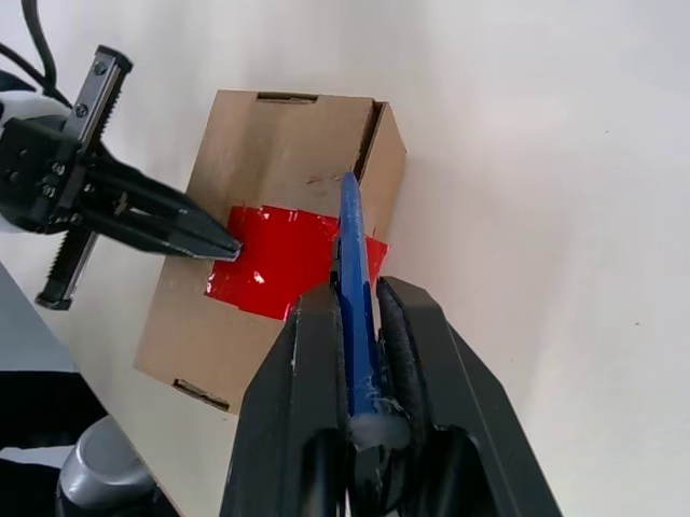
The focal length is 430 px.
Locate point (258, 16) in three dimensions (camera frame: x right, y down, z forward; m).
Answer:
(-0.059, -0.174, 0.307)

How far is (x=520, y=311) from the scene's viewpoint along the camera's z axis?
204mm

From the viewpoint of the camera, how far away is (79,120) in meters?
0.189

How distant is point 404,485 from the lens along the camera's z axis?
61 millimetres

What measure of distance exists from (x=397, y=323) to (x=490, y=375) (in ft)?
0.059

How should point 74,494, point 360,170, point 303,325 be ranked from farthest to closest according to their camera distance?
1. point 74,494
2. point 360,170
3. point 303,325

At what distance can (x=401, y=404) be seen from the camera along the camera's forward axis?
0.065 meters

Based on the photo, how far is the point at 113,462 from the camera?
387 millimetres

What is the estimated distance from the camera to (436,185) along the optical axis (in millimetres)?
231

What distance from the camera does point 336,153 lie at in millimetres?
186

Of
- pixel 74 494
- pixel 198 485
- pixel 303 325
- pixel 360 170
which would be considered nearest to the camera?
pixel 303 325

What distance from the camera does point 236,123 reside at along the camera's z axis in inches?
8.38

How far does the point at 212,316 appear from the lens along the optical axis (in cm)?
19.5

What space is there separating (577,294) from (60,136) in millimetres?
243

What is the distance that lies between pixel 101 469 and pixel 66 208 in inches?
12.04

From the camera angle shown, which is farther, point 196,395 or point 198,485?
point 198,485

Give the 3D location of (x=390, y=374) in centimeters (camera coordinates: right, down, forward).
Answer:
(0.9, 2.0, 7.1)

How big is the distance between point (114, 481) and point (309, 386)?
41.5 centimetres

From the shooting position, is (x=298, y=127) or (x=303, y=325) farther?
(x=298, y=127)

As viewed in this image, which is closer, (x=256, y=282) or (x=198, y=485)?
(x=256, y=282)

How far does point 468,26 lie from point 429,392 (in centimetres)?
24.4

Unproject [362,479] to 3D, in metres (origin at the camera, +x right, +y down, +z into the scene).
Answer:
(0.003, 0.032, 0.060)

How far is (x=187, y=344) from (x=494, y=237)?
0.160m
